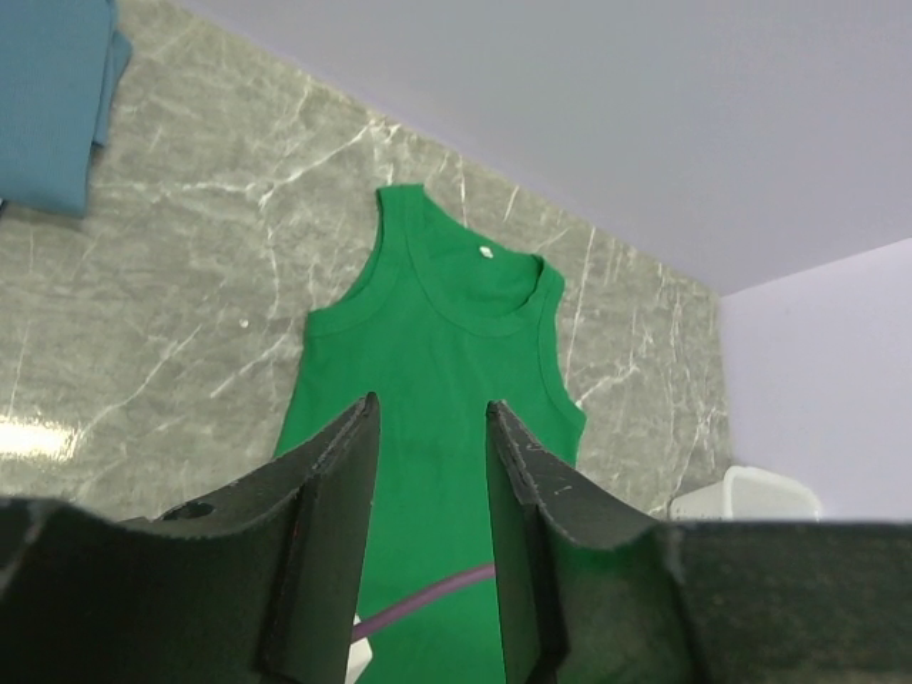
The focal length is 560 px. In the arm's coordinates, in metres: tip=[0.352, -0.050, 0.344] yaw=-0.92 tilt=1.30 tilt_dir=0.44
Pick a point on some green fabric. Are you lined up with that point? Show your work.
Green fabric: at (442, 328)
Where the gripper would land if lowered vertically: (166, 493)
Error right in the picture ≈ 0.232 m
Error up in the picture ≈ 0.183 m
Picture right, in the arm's axes = (cos(yaw), sin(yaw)) = (cos(-0.92), sin(-0.92)) = (0.606, -0.796)
Picture up, in the arm's axes = (-sin(yaw), cos(yaw)) = (0.796, 0.606)
Move = error right * picture right + error up * picture up = 0.232 * (0.606, -0.796) + 0.183 * (0.796, 0.606) = (0.286, -0.074) m
Goal = tip + move = (0.352, -0.050) + (0.286, -0.074) = (0.638, -0.124) m
Length of the move = sqrt(0.286^2 + (-0.074)^2) = 0.295 m
Lined up (within 0.02 m)? 0.295 >= 0.02, so no
